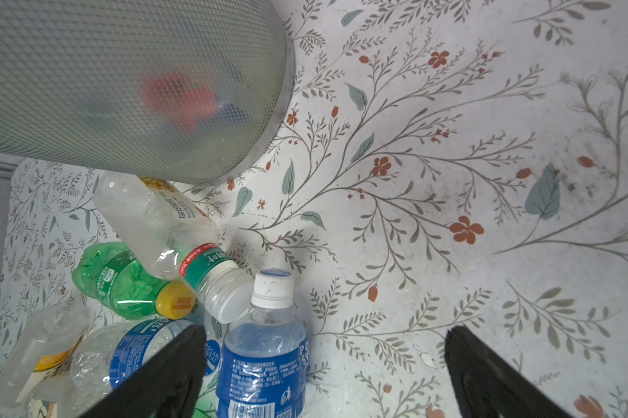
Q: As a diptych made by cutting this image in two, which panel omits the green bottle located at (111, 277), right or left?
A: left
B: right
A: B
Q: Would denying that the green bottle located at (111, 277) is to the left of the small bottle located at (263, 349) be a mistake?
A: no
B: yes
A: B
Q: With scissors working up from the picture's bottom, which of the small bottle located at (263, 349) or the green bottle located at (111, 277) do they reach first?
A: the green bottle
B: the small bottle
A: B
